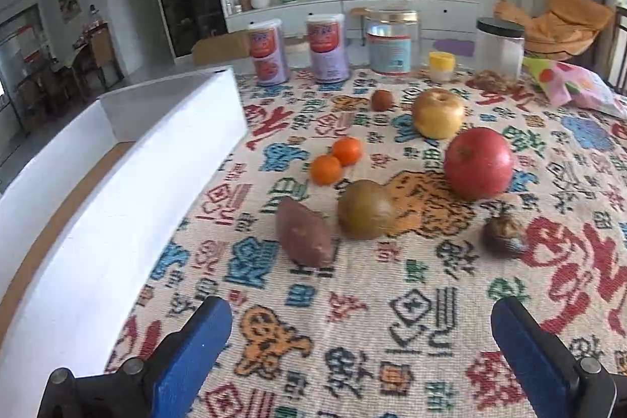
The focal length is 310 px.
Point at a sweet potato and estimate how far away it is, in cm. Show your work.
Position in the image: (304, 233)
Edges: (305, 205), (305, 266)
Size in the image = 266 − 205 = 61 px
Actual size ≈ 4.8 cm
Depth = focal length × actual size ÷ size in the image = 310 × 4.8 ÷ 61 = 24.4 cm
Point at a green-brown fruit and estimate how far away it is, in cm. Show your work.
Position in the image: (368, 211)
Edges: (360, 180), (371, 239)
Size in the image = √((371 − 360)² + (239 − 180)²) = 60 px
Actual size ≈ 4.8 cm
Depth = focal length × actual size ÷ size in the image = 310 × 4.8 ÷ 60 = 24.8 cm
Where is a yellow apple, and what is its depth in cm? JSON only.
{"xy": [438, 113], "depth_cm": 33.4}
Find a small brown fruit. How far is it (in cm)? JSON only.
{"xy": [381, 100], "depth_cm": 41.4}
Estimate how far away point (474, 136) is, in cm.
25.9
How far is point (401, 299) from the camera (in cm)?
22.0
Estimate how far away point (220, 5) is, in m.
2.455
